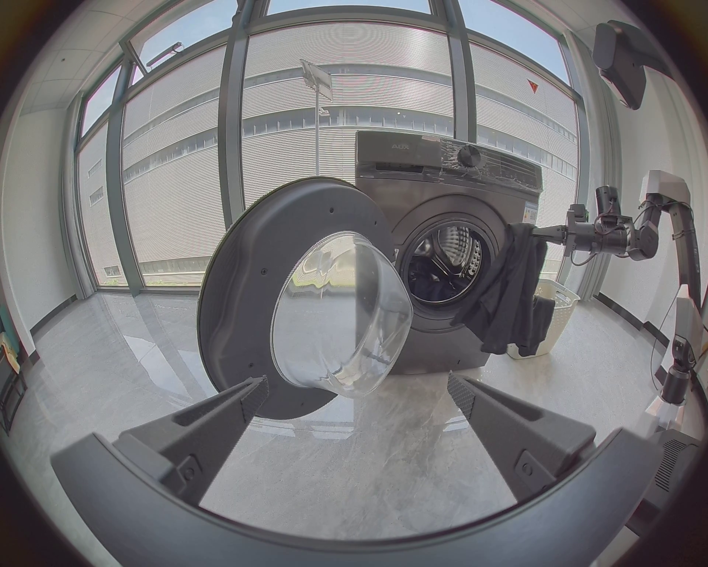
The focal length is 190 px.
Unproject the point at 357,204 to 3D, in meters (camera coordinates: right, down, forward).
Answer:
(0.006, -0.131, 0.304)

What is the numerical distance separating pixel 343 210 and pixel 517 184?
1.752ft

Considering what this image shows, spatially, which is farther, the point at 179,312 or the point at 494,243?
the point at 179,312

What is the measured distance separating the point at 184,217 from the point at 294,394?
5.153 ft

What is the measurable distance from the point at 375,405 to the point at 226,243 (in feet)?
2.271

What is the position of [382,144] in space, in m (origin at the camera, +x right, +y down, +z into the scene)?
(0.071, -0.336, 0.400)

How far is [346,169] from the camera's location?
3.532 ft

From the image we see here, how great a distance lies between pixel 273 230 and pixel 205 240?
1.433m

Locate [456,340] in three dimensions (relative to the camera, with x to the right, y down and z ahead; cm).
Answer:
(38.3, 21.2, 64.9)

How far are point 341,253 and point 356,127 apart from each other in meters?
1.121

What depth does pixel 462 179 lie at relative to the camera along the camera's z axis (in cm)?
42.2

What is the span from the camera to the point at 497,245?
506mm

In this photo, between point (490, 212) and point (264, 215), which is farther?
point (490, 212)

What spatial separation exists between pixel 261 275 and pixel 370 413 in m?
0.629

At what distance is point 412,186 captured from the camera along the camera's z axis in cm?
44.4

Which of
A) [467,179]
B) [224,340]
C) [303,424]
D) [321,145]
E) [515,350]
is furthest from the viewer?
[321,145]

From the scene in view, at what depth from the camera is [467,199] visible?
1.481ft

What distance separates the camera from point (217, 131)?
0.819m

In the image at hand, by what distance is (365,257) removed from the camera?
33.0 centimetres

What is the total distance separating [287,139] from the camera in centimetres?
99.3

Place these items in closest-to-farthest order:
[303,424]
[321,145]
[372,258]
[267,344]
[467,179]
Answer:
[267,344], [372,258], [467,179], [303,424], [321,145]

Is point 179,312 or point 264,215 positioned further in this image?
point 179,312

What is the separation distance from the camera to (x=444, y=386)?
0.679 m
